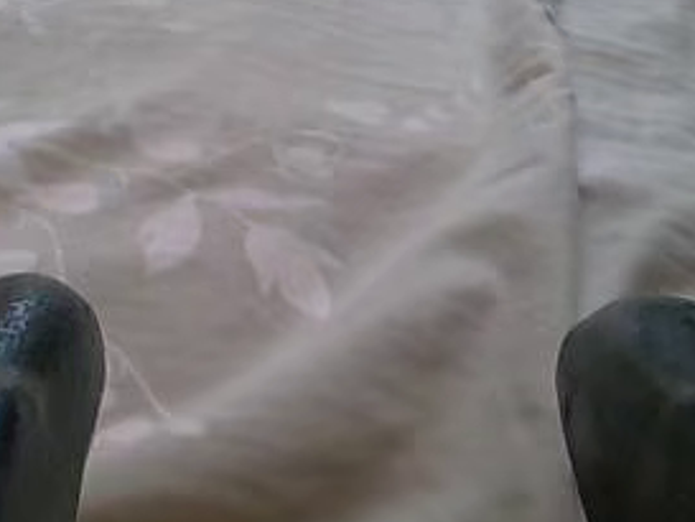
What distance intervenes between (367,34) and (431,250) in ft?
0.460

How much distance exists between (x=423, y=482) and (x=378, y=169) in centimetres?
13.9

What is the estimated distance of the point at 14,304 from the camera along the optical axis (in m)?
0.094

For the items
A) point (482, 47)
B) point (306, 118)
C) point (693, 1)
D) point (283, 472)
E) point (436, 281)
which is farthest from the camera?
point (693, 1)

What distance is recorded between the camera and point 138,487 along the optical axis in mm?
268

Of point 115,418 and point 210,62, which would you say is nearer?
point 115,418

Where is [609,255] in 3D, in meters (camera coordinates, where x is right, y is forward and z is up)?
(0.093, 0.378, 0.001)

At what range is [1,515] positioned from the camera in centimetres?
6.5

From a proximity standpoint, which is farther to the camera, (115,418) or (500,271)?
(500,271)

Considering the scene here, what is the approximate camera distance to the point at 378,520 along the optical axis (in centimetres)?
27.8

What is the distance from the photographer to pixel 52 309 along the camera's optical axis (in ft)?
0.311

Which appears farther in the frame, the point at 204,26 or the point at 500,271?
the point at 204,26

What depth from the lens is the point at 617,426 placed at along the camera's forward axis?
0.092 meters

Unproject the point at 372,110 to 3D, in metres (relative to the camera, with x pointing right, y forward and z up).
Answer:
(0.009, 0.414, 0.060)

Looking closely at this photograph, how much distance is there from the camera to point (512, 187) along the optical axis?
0.385m

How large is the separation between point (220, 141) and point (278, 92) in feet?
0.137

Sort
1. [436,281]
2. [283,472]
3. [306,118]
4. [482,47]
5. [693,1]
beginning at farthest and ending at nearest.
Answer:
[693,1]
[482,47]
[306,118]
[436,281]
[283,472]

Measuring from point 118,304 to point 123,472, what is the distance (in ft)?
0.212

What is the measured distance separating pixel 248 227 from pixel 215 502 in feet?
0.363

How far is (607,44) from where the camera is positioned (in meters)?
0.494

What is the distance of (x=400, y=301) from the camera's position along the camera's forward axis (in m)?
0.333

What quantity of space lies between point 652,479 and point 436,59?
383 mm

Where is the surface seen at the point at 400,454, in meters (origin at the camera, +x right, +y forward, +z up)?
(0.015, 0.293, -0.055)
